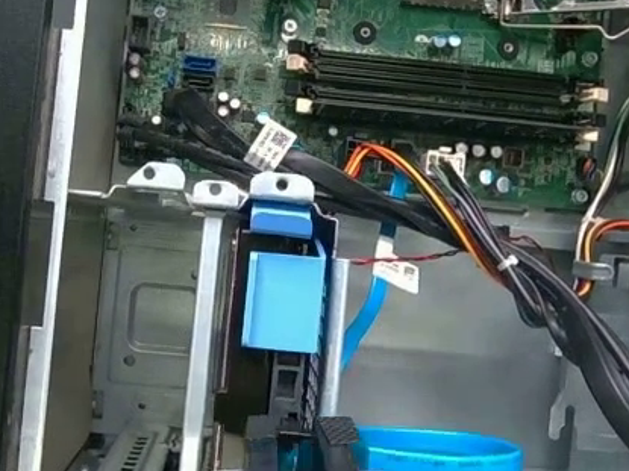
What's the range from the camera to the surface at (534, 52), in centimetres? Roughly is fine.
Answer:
32 cm
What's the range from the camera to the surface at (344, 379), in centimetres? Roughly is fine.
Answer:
32 cm
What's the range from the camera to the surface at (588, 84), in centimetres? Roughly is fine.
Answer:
31 cm
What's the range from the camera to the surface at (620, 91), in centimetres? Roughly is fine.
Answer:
33 cm
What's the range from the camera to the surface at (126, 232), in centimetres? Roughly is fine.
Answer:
31 cm
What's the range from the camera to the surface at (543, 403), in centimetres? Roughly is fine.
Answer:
34 cm
